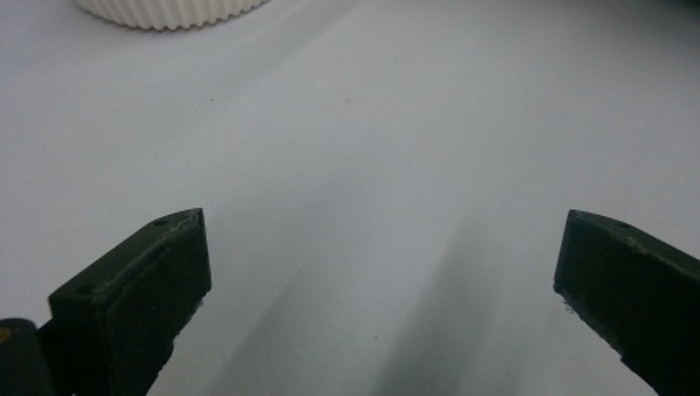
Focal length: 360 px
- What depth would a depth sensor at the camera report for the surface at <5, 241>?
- roughly 130 mm
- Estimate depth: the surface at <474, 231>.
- roughly 147 mm
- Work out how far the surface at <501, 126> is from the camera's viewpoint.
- roughly 181 mm
